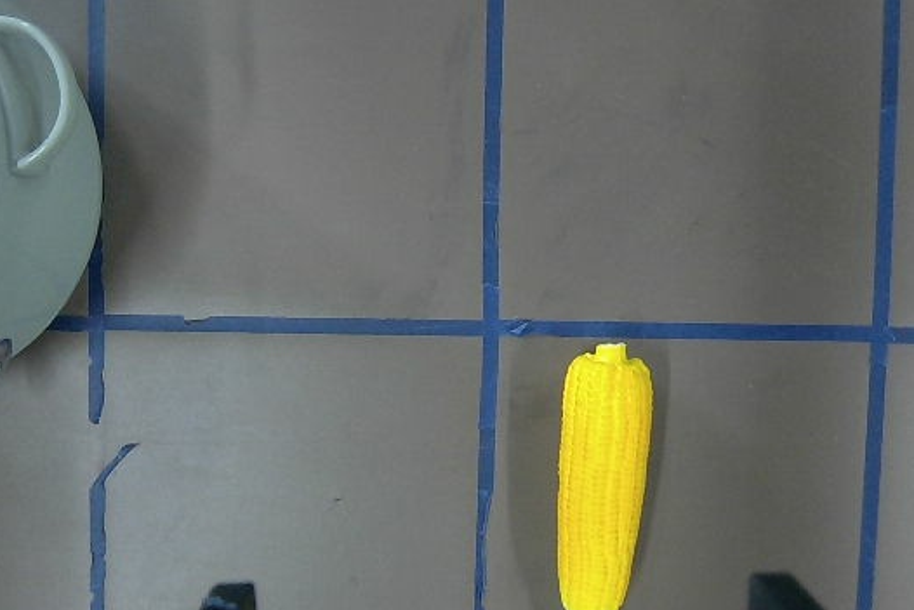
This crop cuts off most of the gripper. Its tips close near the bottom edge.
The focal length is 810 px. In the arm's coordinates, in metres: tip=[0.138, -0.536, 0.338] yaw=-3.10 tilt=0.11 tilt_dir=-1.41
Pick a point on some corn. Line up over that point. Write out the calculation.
Corn: pixel (605, 398)
Spot straight below the gripper: (471, 403)
Error right in the image ≈ 0.075 m
Error up in the image ≈ 0.006 m
Image right, in the arm's axes = (cos(yaw), sin(yaw)) = (cos(-3.10), sin(-3.10)) = (-0.999, -0.042)
Image up, in the arm's axes = (-sin(yaw), cos(yaw)) = (0.042, -0.999)
Move = error right × image right + error up × image up = 0.075 × (-0.999, -0.042) + 0.006 × (0.042, -0.999) = (-0.075, -0.009) m
Target = tip + move = (0.138, -0.536) + (-0.075, -0.009) = (0.063, -0.545) m
Distance to move = √((-0.075)² + (-0.009)²) = 0.076 m
Lined up before moving (within 0.02 m)? 0.076 ≥ 0.02, so no
